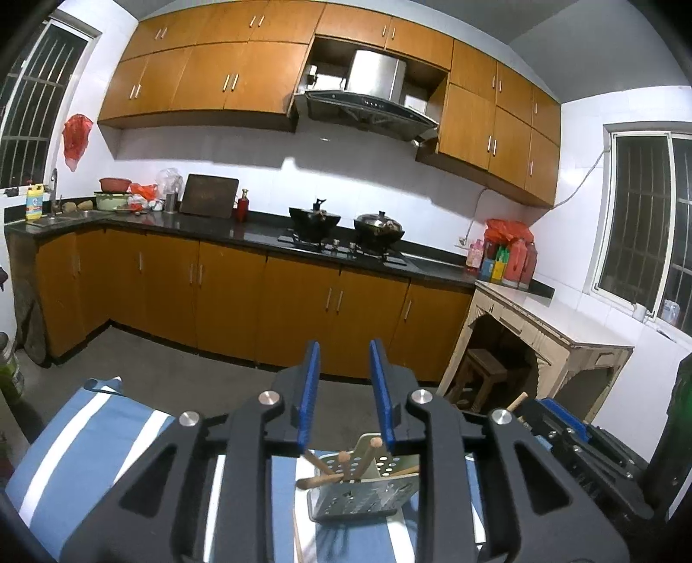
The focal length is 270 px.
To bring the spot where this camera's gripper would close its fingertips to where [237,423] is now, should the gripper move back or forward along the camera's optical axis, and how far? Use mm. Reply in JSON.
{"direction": "back", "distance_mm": 67}

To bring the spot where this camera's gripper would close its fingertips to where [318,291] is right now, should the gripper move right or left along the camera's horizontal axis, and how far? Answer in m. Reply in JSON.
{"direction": "left", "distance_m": 0.136}

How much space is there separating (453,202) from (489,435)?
2076 millimetres

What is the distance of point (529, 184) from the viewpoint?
149.6cm

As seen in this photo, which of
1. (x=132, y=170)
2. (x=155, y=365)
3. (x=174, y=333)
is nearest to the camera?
(x=155, y=365)

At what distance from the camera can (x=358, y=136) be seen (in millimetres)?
1678

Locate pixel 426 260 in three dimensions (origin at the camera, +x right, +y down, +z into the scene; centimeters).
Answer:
(59.1, -16.2, 186.4)

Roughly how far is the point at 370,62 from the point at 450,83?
537 mm

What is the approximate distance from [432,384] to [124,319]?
7.074 feet

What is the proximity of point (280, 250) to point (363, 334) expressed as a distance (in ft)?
2.106

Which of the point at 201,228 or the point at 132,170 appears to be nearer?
the point at 201,228

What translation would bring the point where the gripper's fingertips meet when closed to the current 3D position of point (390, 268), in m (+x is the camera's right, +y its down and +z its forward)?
(0.234, -0.106, 1.235)

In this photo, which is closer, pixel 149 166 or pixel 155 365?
pixel 155 365

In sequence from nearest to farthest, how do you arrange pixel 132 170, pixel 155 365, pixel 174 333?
pixel 155 365 < pixel 174 333 < pixel 132 170

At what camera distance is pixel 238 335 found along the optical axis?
1411 millimetres

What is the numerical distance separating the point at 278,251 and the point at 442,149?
1.141m

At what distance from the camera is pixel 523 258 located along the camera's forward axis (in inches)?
63.88

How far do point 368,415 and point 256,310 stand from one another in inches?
32.78

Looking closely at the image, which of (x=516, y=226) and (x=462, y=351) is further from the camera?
(x=516, y=226)

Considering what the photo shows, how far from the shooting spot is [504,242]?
69.77 inches

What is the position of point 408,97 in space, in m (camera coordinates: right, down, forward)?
(0.476, -1.391, 1.611)

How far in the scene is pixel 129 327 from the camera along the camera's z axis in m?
1.364

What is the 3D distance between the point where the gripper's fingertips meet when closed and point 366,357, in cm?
145.4

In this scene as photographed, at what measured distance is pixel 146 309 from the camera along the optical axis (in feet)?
4.291

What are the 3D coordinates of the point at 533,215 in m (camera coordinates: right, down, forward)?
(1.614, -0.579, 1.815)

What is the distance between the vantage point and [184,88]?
1.125m

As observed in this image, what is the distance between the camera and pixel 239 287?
1.325m
